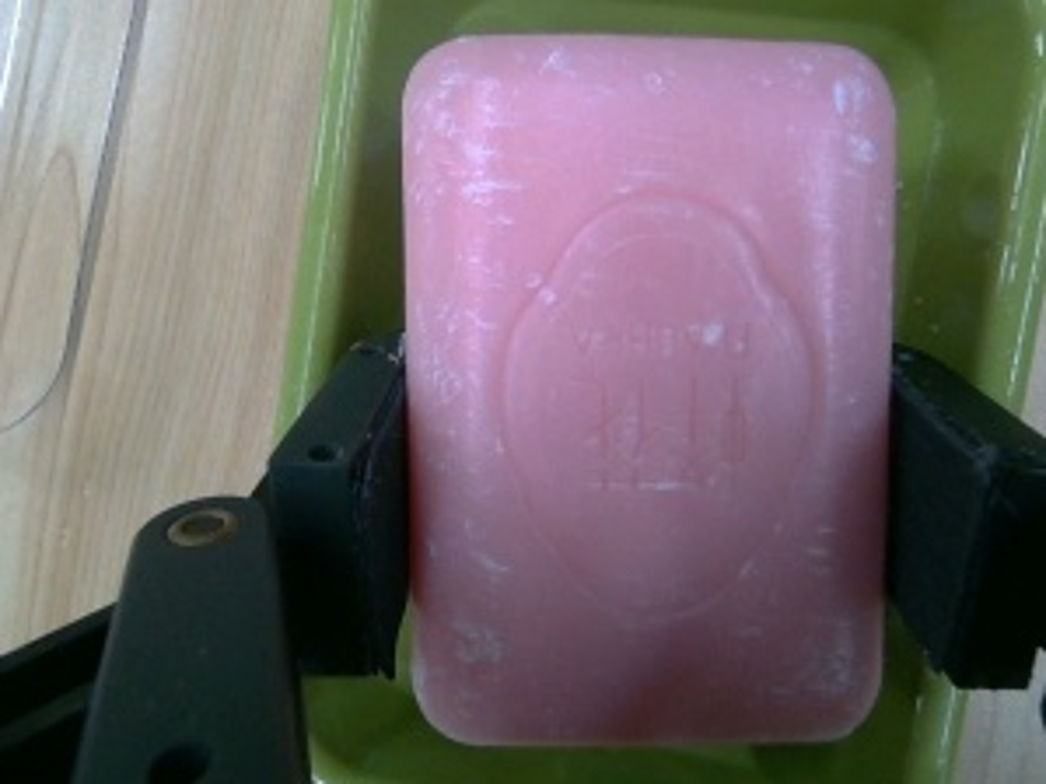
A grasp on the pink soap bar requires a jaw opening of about 4.4 centimeters.
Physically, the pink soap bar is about 6.4 centimeters in length.
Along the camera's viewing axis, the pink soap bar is 6.5 centimeters out.
